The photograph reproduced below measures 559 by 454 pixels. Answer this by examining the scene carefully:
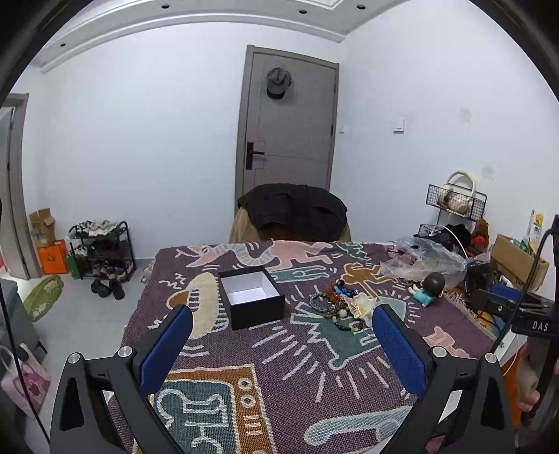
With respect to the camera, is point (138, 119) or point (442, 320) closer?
point (442, 320)

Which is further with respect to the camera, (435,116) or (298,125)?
(298,125)

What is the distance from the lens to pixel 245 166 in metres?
1.719

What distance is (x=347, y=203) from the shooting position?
1.728 m

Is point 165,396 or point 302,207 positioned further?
point 302,207

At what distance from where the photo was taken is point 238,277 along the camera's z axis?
1.504 feet

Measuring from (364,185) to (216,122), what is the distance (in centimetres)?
128.0

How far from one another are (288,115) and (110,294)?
216.0 centimetres

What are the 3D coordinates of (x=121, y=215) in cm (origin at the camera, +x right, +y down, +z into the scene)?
(-143.7, -24.5, 153.9)

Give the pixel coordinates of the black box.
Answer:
(252, 297)

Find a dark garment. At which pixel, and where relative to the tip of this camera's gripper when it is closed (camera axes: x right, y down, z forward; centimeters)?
(293, 209), offset (5.3, -17.8, 78.5)

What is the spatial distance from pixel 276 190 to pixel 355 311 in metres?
0.655

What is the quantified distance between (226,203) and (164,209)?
0.567m

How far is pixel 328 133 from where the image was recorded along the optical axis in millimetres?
1792

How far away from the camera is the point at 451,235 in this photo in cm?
64.3

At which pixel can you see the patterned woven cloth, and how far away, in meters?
(279, 384), 0.267 meters

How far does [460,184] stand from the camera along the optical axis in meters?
0.720

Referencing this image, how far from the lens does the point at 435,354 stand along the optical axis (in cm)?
6.1

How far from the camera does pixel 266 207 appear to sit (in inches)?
33.80

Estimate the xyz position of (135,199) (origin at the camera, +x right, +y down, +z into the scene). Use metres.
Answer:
(-1.270, -0.374, 1.535)
